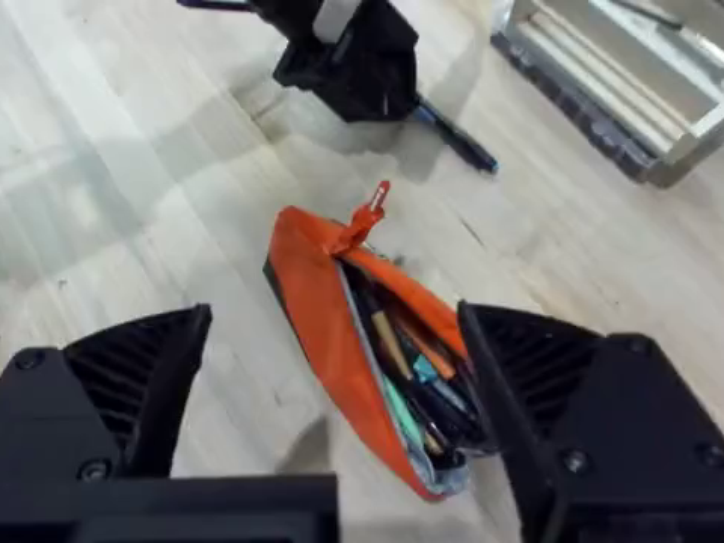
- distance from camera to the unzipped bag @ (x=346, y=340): 37 cm.
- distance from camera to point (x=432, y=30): 54 cm.
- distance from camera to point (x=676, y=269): 46 cm.
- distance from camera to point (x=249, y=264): 47 cm.
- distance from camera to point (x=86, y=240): 48 cm.
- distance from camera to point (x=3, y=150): 51 cm.
